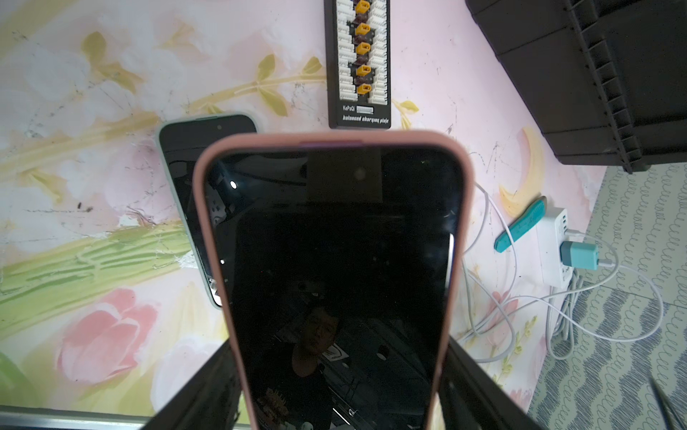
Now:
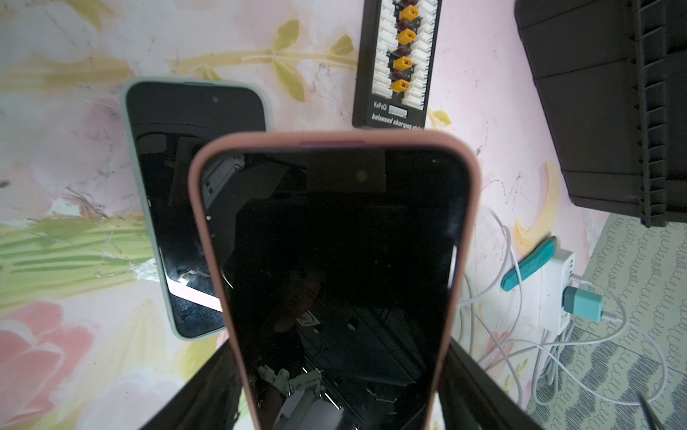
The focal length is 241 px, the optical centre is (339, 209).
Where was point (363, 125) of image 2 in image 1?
[337, 126]
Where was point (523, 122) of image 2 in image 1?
[491, 96]
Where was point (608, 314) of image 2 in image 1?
[603, 261]
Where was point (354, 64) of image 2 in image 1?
[323, 78]
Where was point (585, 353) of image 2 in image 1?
[597, 305]
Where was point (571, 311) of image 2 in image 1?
[570, 263]
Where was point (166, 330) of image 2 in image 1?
[206, 303]
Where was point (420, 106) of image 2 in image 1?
[384, 102]
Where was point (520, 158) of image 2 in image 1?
[495, 129]
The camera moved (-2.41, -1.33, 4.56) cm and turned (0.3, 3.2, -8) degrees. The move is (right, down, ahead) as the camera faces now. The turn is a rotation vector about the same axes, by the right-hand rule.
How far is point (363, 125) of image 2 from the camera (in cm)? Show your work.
Same point in image 1: (337, 126)
Lens distortion: small
Without the rotation = (337, 126) rotated by (-0.3, -3.2, 8) degrees = (335, 127)
Disparity in x = 335 - 363 = -28 px
Pixels from centre = 335 - 339 = -4 px
Depth = (focal length × move right - pixels from centre × move ahead) / disparity = (241 × (-2.41) - (-4) × 4.56) / (-28) = (-580.81 - (-18.24)) / (-28) = -562.57 / (-28) = 20.1 cm
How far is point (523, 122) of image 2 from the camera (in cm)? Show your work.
Same point in image 1: (491, 96)
Lens distortion: small, but non-square pixels can throw off triangulation
Estimated depth ≈ 33.2 cm
